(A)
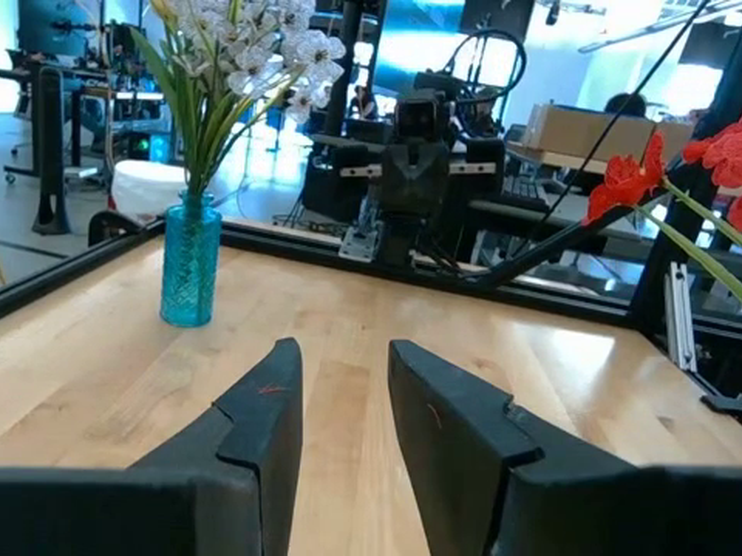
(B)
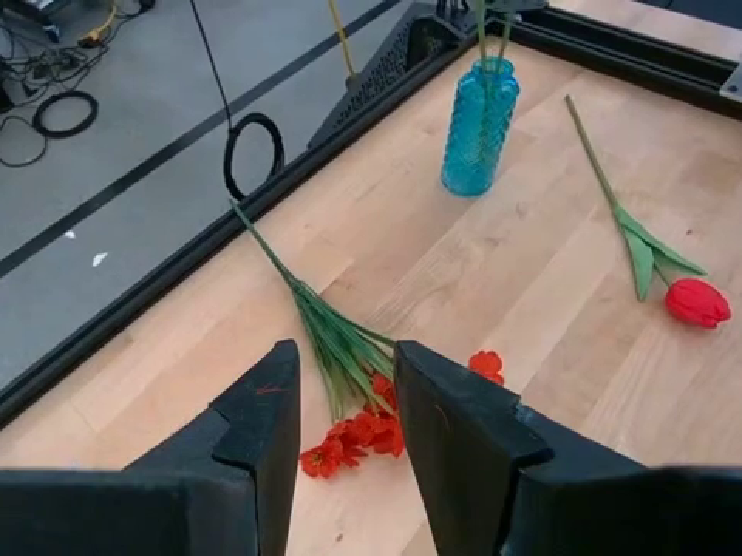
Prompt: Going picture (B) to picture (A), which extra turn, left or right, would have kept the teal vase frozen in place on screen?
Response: Left

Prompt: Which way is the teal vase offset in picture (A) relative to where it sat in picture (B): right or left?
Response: Left

